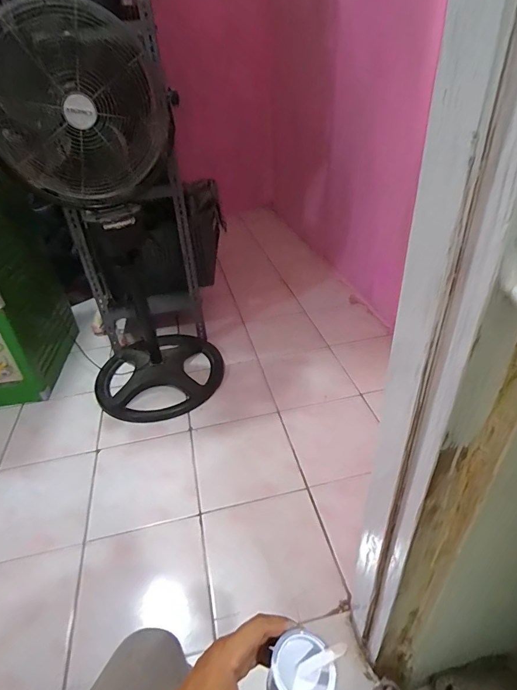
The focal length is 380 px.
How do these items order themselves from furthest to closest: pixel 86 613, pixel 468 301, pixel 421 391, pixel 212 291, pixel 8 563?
pixel 212 291
pixel 8 563
pixel 86 613
pixel 421 391
pixel 468 301

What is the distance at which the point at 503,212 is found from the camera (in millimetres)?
251

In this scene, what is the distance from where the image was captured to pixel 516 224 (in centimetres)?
24.9

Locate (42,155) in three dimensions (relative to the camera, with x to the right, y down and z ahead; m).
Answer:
(-0.621, -0.543, 1.076)

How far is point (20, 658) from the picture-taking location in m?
0.819

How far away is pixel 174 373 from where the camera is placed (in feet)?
4.740

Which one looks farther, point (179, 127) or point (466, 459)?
point (179, 127)

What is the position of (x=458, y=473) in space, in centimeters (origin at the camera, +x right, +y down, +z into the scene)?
(20.4, 13.0, 40.1)

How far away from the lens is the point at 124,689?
564 millimetres

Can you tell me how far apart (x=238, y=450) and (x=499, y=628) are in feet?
2.357

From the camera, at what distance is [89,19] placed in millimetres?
954

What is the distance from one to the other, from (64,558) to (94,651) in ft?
0.815

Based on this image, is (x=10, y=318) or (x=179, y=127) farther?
(x=179, y=127)

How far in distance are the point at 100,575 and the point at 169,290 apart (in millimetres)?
1032

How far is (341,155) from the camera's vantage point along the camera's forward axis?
221.7 cm

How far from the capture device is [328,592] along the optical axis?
0.870 metres

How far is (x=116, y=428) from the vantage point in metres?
1.314

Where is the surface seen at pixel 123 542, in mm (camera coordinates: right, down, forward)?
(-356, 518, 1007)

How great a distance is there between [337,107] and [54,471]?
7.269ft

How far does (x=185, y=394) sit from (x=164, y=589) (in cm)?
64.5

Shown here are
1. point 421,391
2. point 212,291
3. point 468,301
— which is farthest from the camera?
point 212,291

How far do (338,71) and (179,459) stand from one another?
6.877 ft

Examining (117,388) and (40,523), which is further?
(117,388)
